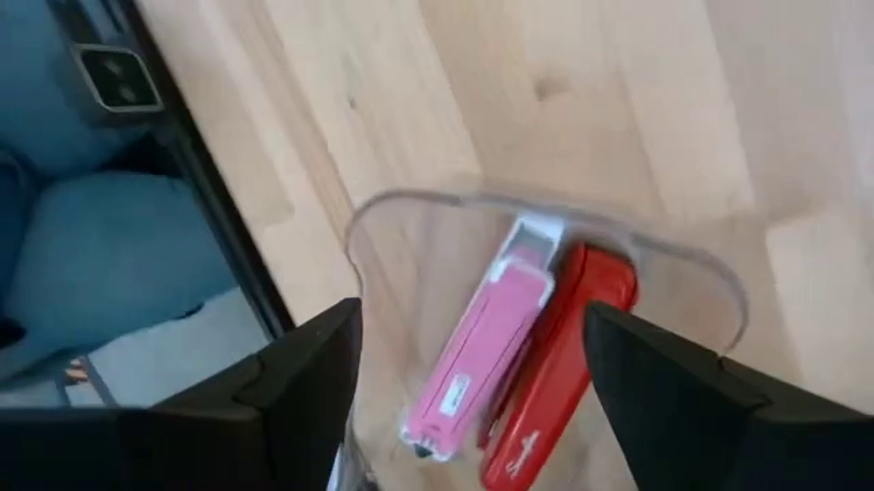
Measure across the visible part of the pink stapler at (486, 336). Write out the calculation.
Real size ~ 3.6 cm
Edges: (460, 322), (516, 353)
Size in the image = sqrt((516 - 460)**2 + (353 - 322)**2) = 64 px
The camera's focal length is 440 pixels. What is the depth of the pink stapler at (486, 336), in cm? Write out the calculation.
Depth = focal length * real size / size in the image = 440 * 3.6 / 64 = 24.8 cm
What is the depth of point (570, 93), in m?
0.256
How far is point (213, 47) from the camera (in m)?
0.304
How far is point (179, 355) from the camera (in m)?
1.401
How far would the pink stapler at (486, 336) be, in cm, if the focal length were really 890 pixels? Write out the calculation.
Depth = focal length * real size / size in the image = 890 * 3.6 / 64 = 50.1 cm
